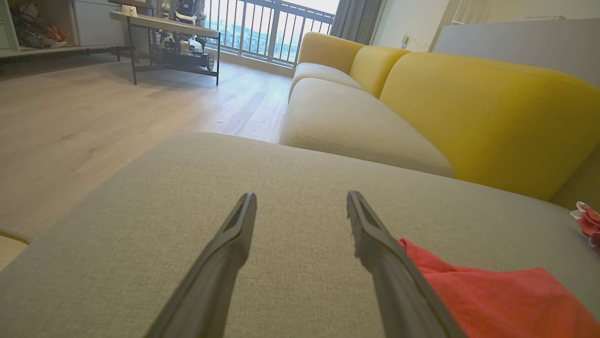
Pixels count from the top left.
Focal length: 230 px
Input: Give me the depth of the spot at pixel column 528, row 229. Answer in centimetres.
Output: 38.6 cm
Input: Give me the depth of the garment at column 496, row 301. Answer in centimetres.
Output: 19.8 cm
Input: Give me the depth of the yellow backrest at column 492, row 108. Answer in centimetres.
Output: 69.9 cm
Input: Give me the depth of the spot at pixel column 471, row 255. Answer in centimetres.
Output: 29.5 cm
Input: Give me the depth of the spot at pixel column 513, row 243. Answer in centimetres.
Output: 33.9 cm
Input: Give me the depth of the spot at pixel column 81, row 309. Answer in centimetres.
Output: 16.6 cm
